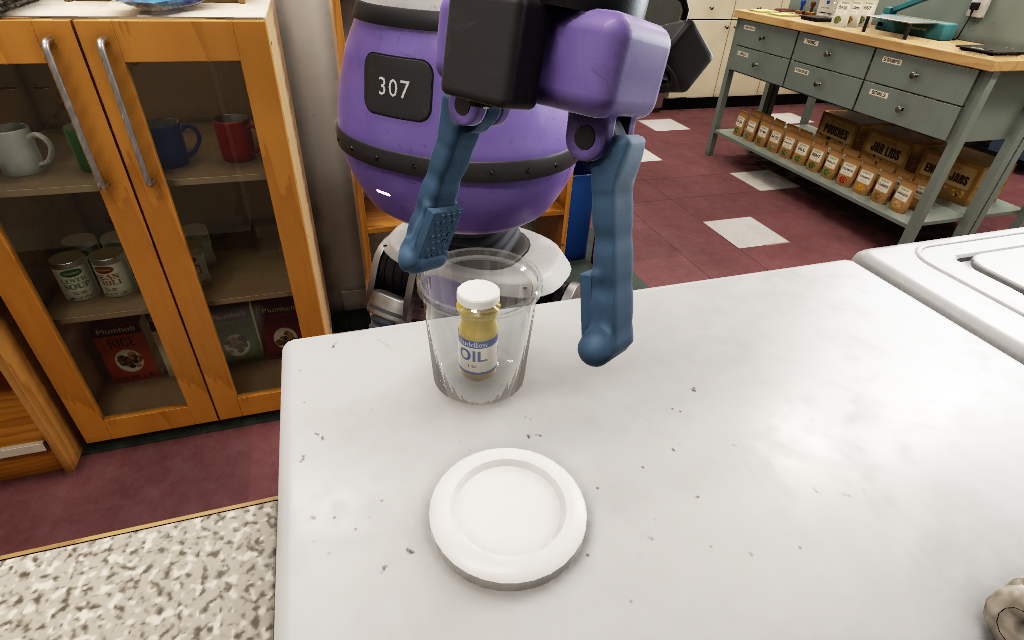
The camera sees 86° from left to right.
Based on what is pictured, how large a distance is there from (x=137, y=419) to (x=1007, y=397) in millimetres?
1758

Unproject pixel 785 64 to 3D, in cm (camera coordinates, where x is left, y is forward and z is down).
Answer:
(-150.8, 302.9, -140.9)

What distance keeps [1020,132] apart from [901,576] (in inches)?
117.74

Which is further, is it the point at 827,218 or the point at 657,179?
the point at 657,179

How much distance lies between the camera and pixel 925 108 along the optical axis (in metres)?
2.36

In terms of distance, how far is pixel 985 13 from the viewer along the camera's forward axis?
7.938ft

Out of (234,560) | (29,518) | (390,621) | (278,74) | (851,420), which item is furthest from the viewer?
(29,518)

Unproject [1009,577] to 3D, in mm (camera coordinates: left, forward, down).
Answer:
(-276, 304, 143)

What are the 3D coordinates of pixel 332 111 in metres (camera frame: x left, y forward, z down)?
(0.551, 1.685, -0.640)

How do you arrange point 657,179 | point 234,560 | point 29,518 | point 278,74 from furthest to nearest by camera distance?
1. point 657,179
2. point 29,518
3. point 278,74
4. point 234,560

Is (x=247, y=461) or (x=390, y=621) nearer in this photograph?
(x=390, y=621)

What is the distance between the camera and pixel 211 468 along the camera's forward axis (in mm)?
1460

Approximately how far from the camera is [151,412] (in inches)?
58.31

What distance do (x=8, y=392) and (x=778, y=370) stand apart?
75.72 inches

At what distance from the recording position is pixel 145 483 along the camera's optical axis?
1.41 metres

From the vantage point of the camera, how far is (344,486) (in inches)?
13.20

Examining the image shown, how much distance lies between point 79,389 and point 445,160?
155.8cm

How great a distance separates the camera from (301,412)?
0.39m

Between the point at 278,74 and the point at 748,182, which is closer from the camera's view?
the point at 278,74

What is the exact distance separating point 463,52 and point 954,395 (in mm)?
458

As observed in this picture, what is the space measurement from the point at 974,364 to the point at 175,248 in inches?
56.03

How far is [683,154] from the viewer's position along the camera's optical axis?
3.79 meters

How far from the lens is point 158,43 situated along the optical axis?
3.413 feet
